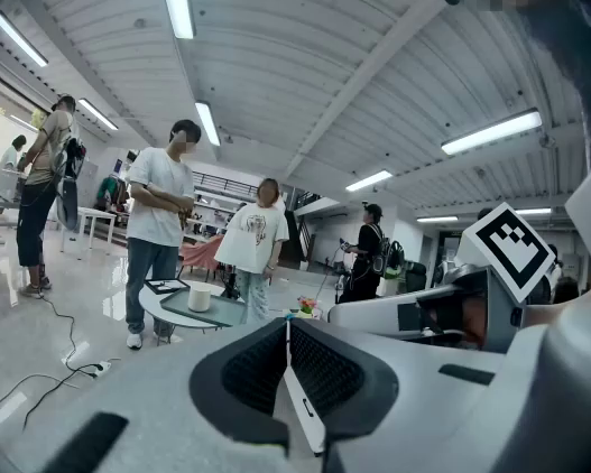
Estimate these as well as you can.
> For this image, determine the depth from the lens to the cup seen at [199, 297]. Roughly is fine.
Around 0.6m.
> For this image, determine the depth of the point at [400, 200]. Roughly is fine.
Around 4.2m.
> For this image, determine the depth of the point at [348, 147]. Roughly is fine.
Around 2.8m.
